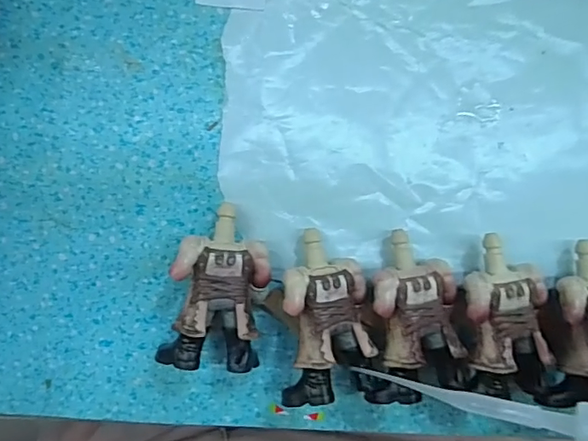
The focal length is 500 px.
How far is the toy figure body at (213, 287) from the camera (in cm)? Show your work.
Opposite edges: (222, 203), (197, 369)
Actual size ~ 6.2 cm
Apparent size = sqrt((222 - 197)**2 + (369 - 203)**2) = 168 px
Depth = focal length * actual size / apparent size = 500 * 6.2 / 168 = 18.5 cm
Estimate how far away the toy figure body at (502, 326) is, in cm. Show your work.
Opposite edges: (494, 232), (506, 398)
Actual size ~ 6.2 cm
Apparent size = sqrt((506 - 494)**2 + (398 - 232)**2) = 166 px
Depth = focal length * actual size / apparent size = 500 * 6.2 / 166 = 18.7 cm
